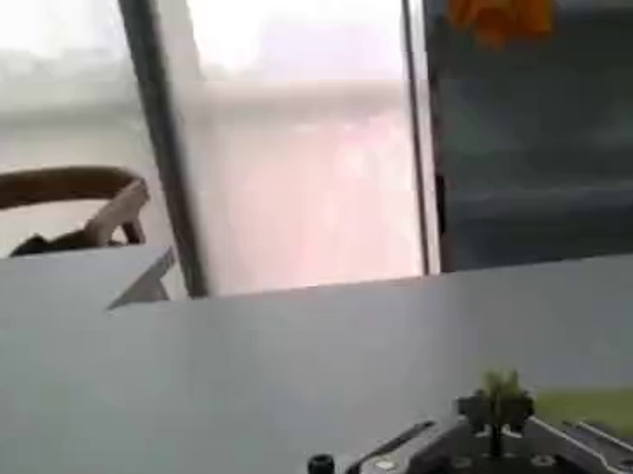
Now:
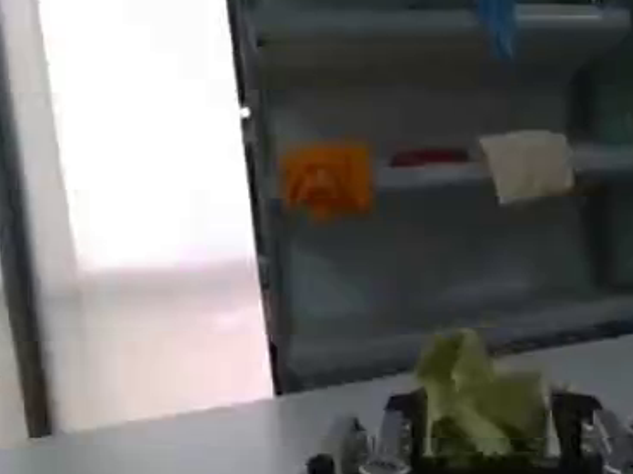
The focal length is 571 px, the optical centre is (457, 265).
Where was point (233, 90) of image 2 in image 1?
out of view
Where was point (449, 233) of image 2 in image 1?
[608, 67]
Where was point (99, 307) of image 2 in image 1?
[231, 126]
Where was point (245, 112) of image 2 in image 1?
out of view
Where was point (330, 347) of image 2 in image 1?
[487, 192]
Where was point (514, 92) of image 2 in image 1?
out of view
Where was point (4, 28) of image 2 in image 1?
out of view
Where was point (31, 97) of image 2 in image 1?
out of view
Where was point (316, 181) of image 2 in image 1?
[490, 0]
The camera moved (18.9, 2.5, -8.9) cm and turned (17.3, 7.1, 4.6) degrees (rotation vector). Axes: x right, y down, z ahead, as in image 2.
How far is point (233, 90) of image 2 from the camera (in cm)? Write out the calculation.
Same point in image 1: out of view, so can't triangulate
Estimated depth ≈ 101.9 cm
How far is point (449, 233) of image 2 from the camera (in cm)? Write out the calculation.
Same point in image 1: (608, 67)
Lens distortion: small
Without the rotation = (608, 67) rotated by (-17.3, -7.1, -4.6) degrees = (519, 241)
Parallax in x = 519 − 449 = 70 px
Pixels from centre = 519 − 457 = 62 px
Depth = (focal length × move right − pixels from centre × move ahead) / parallax = (571 × 18.9 − 62 × (-8.9)) / 70 = (10791.9 − (-551.8)) / 70 = 11343.7 / 70 = 162.1 cm
